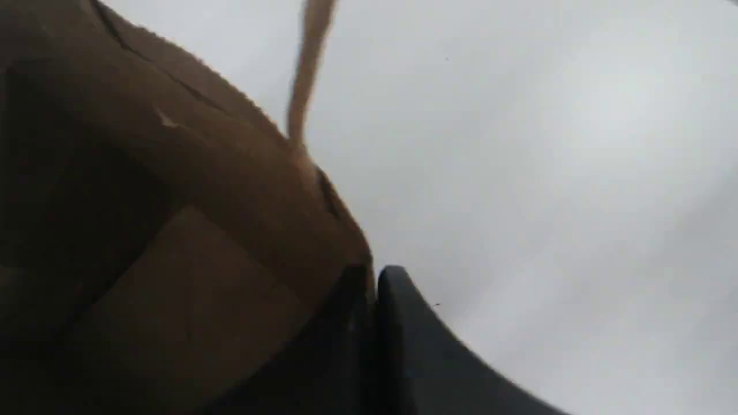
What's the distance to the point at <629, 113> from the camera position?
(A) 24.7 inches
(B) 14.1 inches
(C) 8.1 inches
(B)

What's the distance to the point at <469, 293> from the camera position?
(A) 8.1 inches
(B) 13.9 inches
(B)

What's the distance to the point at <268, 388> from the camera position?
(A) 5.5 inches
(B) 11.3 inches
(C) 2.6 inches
(C)

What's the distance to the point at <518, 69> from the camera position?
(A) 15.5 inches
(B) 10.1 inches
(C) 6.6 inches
(A)

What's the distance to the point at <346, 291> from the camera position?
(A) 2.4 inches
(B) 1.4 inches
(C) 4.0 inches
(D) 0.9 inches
(C)

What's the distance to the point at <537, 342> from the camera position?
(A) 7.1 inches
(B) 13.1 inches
(B)

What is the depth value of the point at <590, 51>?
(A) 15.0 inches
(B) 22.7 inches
(A)

